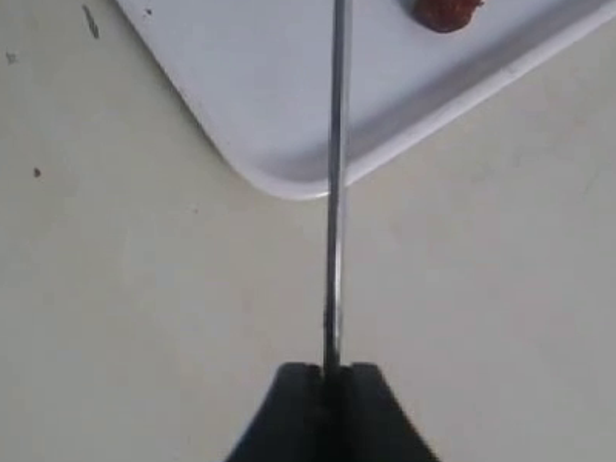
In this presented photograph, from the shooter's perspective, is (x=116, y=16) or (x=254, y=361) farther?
(x=116, y=16)

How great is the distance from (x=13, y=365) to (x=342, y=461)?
190mm

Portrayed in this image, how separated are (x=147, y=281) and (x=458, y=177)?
125 mm

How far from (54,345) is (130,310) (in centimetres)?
2.7

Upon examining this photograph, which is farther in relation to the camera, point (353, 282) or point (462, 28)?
point (462, 28)

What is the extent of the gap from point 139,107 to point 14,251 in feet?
0.225

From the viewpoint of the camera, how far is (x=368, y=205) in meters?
0.288

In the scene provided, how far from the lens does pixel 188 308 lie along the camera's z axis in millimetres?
270

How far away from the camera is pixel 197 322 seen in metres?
0.269

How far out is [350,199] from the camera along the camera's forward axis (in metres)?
0.288

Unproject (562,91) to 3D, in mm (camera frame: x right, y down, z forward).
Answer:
(106, -58, 312)

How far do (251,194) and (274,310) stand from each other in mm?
44

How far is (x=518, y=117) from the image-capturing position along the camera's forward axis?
1.004 feet

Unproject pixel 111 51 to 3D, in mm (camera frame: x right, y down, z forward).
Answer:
(-75, -68, 290)

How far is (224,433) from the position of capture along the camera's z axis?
262mm

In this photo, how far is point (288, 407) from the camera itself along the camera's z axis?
0.100m

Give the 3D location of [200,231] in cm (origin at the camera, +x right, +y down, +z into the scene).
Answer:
(-3.9, 0.0, 27.7)

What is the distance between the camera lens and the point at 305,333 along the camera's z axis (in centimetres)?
27.3

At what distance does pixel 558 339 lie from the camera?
286mm

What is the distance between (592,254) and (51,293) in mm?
202
